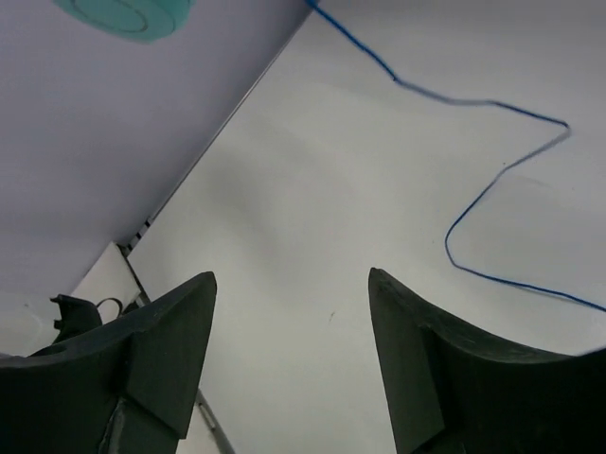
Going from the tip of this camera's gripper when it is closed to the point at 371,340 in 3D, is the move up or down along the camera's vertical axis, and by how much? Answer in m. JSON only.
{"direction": "down", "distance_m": 0.093}

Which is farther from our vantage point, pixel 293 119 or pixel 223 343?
pixel 293 119

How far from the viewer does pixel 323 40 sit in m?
0.643

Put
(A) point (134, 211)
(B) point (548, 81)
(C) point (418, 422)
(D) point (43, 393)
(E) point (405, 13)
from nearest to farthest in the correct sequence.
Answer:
(D) point (43, 393) → (C) point (418, 422) → (B) point (548, 81) → (E) point (405, 13) → (A) point (134, 211)

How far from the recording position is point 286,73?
2.175 ft

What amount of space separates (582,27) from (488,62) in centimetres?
9.1

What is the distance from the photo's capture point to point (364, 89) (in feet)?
1.760

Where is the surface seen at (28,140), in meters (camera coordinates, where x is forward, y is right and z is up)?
(0.597, -0.445, 0.144)

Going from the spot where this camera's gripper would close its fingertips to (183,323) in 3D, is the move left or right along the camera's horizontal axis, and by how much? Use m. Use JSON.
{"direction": "left", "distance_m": 0.030}

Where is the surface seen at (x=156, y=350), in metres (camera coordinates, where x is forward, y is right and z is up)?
(0.090, -0.036, -0.029)

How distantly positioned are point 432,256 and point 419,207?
60mm

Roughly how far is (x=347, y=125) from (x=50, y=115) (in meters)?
0.477

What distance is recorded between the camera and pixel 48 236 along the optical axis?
0.686m

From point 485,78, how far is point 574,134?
125mm

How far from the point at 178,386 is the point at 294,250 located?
380 mm

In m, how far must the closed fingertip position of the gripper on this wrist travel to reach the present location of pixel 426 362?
0.077

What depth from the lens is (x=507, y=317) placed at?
12.55 inches

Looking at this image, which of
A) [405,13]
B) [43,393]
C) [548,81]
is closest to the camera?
[43,393]

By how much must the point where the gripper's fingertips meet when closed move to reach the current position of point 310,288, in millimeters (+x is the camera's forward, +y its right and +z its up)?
(298, 11, -50)

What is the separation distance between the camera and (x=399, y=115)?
479mm

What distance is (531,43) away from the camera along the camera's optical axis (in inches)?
16.34

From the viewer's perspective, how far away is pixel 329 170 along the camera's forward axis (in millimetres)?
508

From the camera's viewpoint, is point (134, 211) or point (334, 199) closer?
point (334, 199)

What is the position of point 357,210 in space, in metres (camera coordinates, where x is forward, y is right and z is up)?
(0.455, 0.064, 0.023)

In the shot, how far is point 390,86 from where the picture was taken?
0.508 m

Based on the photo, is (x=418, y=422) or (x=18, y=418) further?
(x=418, y=422)

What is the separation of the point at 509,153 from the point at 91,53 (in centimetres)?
62.0
